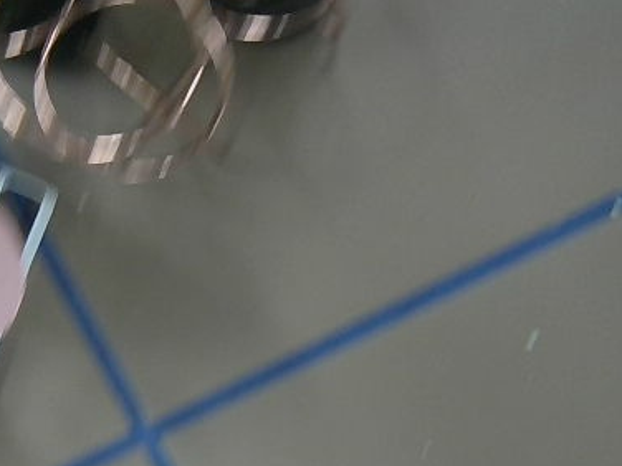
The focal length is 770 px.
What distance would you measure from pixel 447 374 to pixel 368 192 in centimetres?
10.0

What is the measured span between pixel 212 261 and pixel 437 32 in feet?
0.529

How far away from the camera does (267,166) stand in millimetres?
399

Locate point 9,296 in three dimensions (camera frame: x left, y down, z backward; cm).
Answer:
(13.1, 2.7, -32.4)

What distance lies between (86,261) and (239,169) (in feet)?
0.309

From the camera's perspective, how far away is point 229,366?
39.3 centimetres

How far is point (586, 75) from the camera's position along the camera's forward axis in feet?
1.308

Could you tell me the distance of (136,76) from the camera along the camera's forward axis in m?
0.402

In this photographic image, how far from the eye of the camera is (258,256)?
1.300 feet

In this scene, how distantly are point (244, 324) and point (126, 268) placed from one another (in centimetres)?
6.9

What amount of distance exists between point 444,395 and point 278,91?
176 millimetres

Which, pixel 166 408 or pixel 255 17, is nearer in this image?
pixel 255 17

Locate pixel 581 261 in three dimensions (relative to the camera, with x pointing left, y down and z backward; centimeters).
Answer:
(-13.2, 1.5, -39.3)

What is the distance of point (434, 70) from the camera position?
0.400 metres

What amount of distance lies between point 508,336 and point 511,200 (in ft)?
0.220

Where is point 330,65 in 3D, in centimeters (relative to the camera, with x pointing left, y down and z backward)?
(-0.9, -8.5, -40.1)

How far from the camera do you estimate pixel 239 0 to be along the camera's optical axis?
34.8cm

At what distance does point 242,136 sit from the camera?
40.0 centimetres

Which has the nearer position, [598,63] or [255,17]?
[255,17]

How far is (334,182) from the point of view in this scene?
398mm
